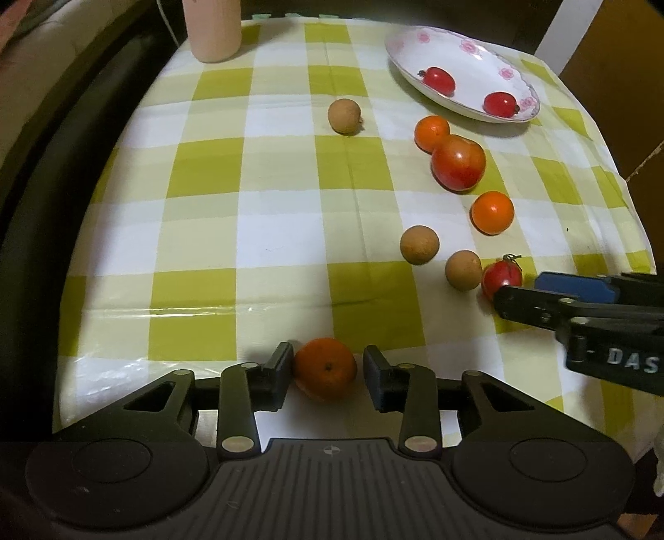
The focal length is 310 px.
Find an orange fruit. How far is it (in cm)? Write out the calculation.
Location: (323, 366)
Edges: (302, 346), (347, 391)
Span in the image = sqrt((347 - 302)**2 + (391 - 346)**2) = 64 px
Actual span ~ 3.1 cm
Distance = focal length * actual span / span in the image = 310 * 3.1 / 64 = 15.0 cm
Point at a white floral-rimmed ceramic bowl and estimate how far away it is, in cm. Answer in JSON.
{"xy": [416, 49], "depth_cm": 28.0}
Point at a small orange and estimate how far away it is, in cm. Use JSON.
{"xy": [492, 210], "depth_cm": 19.7}
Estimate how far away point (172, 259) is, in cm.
17.9
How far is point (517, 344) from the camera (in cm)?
18.7
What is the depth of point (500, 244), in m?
0.215
